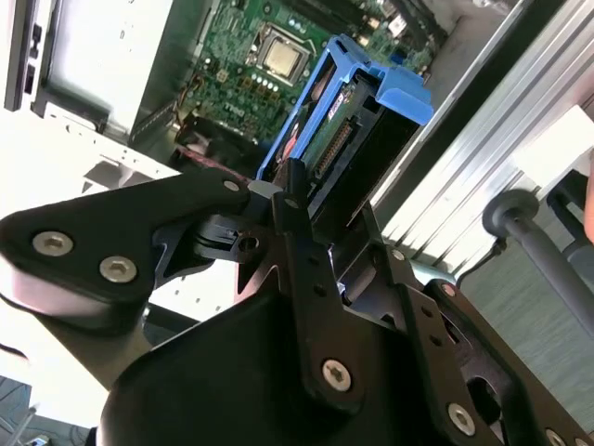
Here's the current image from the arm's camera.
If I'm looking through this camera, how far away is the spot at pixel (468, 334)?
Looks like 10.5cm.
How far off is the disk at (345, 129) from whoever took this picture?
Approximately 13.4cm.
Check whether the spot at pixel (190, 183) lies at a greater depth than the spot at pixel (68, 137). Yes or no?
no
